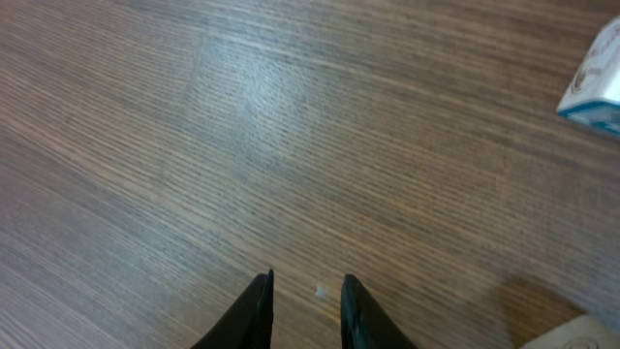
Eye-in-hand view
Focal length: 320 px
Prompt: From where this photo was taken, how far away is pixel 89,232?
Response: The z-distance from the camera to pixel 89,232 is 0.186 metres.

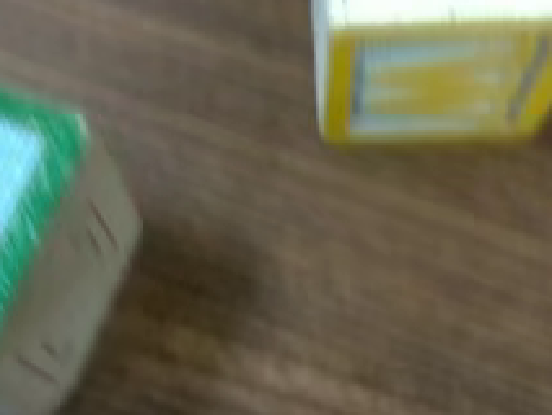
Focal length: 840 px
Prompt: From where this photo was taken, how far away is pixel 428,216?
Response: The z-distance from the camera to pixel 428,216 is 0.113 metres.

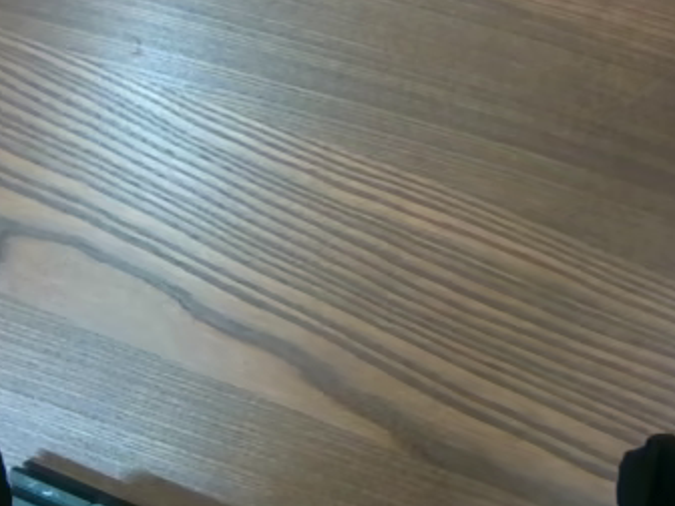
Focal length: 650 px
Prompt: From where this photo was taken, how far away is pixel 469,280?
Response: The z-distance from the camera to pixel 469,280 is 0.377 metres.

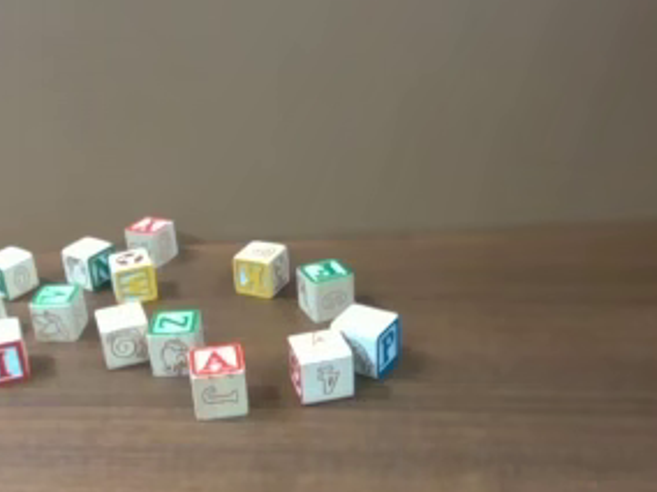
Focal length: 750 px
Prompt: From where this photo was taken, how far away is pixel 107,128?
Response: The z-distance from the camera to pixel 107,128 is 0.594 metres.

